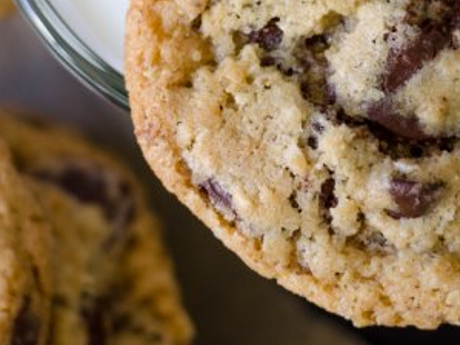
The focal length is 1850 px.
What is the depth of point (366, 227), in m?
0.246
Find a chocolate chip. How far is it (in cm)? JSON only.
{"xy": [23, 344], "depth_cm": 27.5}
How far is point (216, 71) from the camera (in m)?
0.246
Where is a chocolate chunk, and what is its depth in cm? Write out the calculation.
Location: (94, 190)
Edges: (42, 168), (134, 213)
Size in pixels = sqrt((134 - 42)**2 + (213 - 168)**2) = 102 px
True size ~ 1.7 cm
Distance = focal length * true size / size in pixels = 1850 * 1.7 / 102 = 30.8 cm
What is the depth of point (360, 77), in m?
0.243
